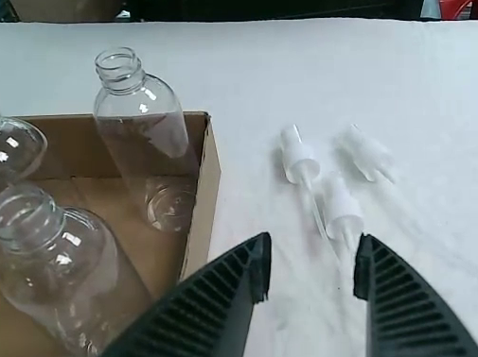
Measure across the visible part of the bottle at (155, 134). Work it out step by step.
Physical span ≈ 4.3 cm
Endpoints: (111, 157), (183, 121)
Span in the image = √((183 − 111)² + (157 − 121)²) = 80 px
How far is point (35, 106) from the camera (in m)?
0.381
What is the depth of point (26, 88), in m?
0.403
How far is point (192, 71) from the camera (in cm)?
40.5
